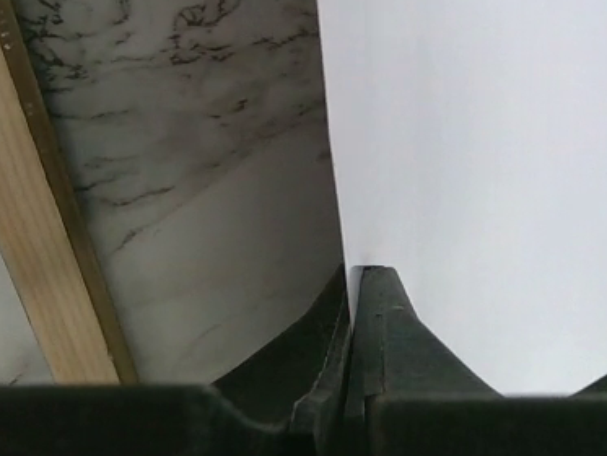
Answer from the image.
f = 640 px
> What distance separates the spot at pixel (502, 163) from the camera?
About 20.7 centimetres.
> Let me know whether the spot at pixel (52, 147) is farther from the camera than 30 centimetres. Write 1 for yes and 0 for no.
0
> For this image, is the spot at pixel (410, 189) less than 10 centimetres away from the camera? Write 1 for yes and 0 for no.
0
> Measure how far the spot at pixel (223, 445) and the spot at pixel (52, 147) are from each other.
Around 14.8 centimetres, point to point.
> How far does the camera sit from the spot at pixel (249, 96)?
It's about 19.4 centimetres away.
